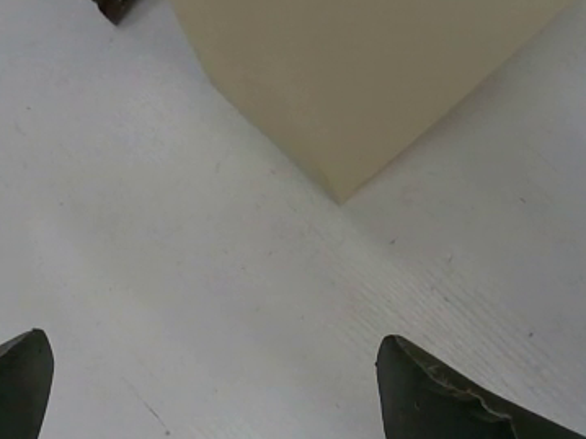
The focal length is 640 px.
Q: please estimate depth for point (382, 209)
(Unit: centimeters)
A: 34.9 centimeters or so.
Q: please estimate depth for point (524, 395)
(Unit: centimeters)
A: 31.1 centimeters or so.
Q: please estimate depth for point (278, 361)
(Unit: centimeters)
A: 33.4 centimeters or so.
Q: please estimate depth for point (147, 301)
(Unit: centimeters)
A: 35.5 centimeters or so.
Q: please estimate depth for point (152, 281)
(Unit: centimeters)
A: 35.8 centimeters or so.
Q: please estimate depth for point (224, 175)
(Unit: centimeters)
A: 36.9 centimeters or so.
